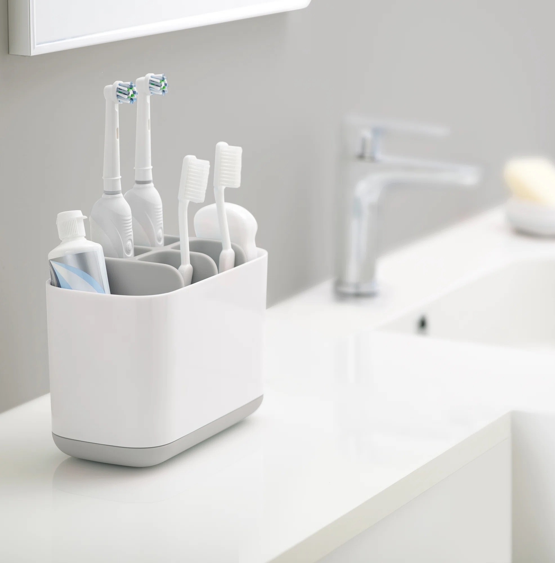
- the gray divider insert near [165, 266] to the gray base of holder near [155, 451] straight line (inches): 5.4
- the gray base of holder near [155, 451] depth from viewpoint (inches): 38.4
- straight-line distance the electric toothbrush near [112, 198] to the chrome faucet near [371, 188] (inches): 21.1
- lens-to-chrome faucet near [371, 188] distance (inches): 58.3
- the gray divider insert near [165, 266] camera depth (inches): 38.5
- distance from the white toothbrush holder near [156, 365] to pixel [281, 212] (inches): 20.7
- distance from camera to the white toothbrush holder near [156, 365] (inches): 37.6
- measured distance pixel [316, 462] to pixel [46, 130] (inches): 14.0
